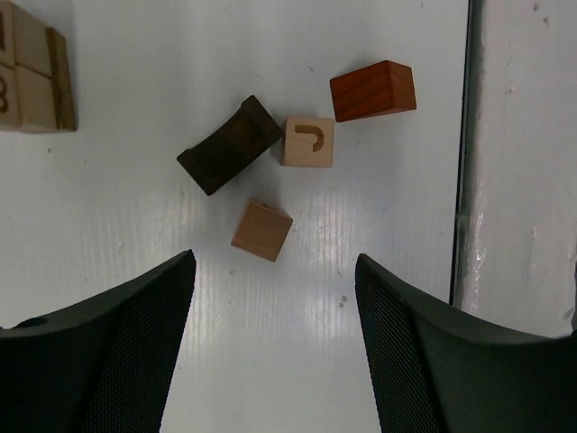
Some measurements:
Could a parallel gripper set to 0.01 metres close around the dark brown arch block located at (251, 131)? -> No
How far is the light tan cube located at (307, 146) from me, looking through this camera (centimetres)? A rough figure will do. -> From the lens, the light tan cube located at (307, 146) is about 21 centimetres away.
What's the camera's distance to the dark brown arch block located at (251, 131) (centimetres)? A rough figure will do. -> Relative to the camera, the dark brown arch block located at (251, 131) sits at a depth of 22 centimetres.
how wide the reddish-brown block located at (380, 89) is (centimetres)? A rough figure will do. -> The breadth of the reddish-brown block located at (380, 89) is about 3 centimetres.
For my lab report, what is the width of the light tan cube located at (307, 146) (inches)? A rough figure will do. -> For the light tan cube located at (307, 146), the width is 1 inch.
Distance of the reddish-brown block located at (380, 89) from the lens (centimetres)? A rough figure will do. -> The distance from the camera to the reddish-brown block located at (380, 89) is 22 centimetres.
